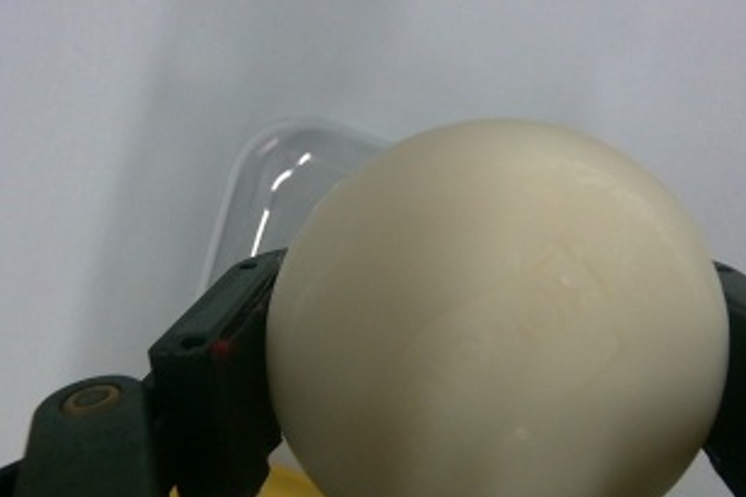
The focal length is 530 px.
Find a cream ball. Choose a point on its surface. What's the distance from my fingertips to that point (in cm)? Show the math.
Where the fingertips would meet: at (473, 304), depth ~ 11.4 cm
Cream ball: at (497, 323), depth ~ 6.7 cm
Forward = object depth - fingertip depth = 6.7 - 11.4 = -4.7 cm
Right of the fingertips ~ -0.1 cm
Down from the fingertips ~ -0.1 cm
Total distance = sqrt(forward**2 + right**2 + down**2) = sqrt((-4.7)**2 + (-0.1)**2 + (-0.1)**2) = 4.7 cm
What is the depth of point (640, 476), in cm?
7.2
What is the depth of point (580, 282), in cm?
6.7
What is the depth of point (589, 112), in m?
0.159
